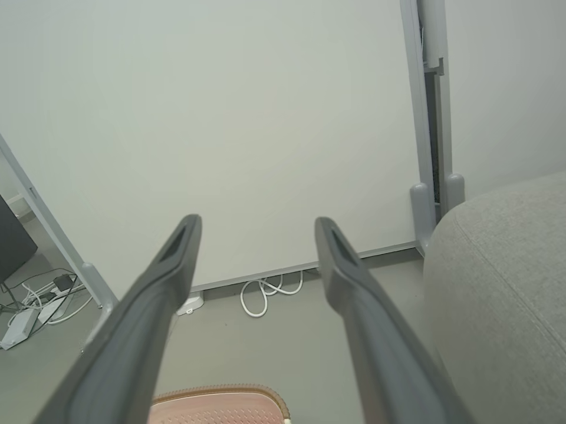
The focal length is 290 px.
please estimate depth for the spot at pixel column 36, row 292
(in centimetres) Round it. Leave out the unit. 119
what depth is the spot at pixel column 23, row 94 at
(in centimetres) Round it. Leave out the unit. 61
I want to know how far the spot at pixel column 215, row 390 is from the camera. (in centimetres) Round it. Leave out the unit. 47
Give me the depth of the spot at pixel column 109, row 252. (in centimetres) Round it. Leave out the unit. 81
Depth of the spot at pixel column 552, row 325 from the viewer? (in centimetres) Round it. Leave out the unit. 24
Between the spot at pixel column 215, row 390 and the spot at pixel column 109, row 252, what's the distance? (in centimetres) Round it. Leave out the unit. 56
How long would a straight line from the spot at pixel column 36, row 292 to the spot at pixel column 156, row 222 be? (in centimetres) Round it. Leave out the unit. 94
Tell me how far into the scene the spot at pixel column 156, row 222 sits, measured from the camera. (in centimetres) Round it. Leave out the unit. 76
